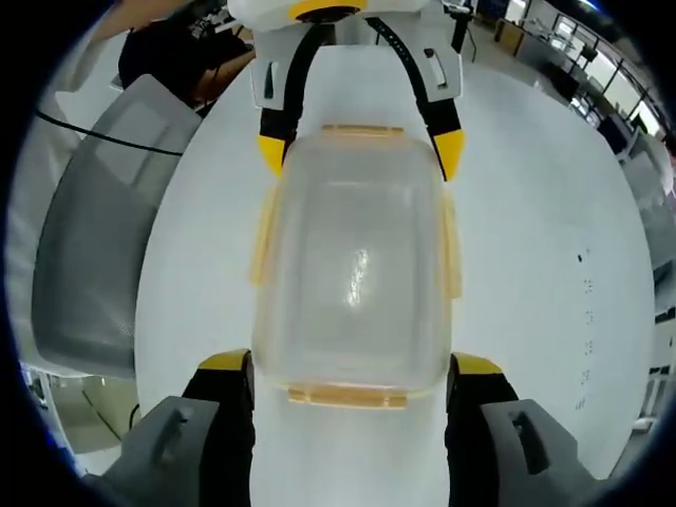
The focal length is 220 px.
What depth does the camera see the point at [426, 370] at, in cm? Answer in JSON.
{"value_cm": 10.6}
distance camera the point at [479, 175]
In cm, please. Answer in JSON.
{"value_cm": 21.4}
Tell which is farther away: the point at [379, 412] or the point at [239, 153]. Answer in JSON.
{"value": "point at [239, 153]"}
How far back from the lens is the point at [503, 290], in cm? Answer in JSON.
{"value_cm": 17.6}
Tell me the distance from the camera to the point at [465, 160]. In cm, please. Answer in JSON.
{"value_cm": 22.0}
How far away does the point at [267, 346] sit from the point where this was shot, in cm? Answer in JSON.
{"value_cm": 11.4}
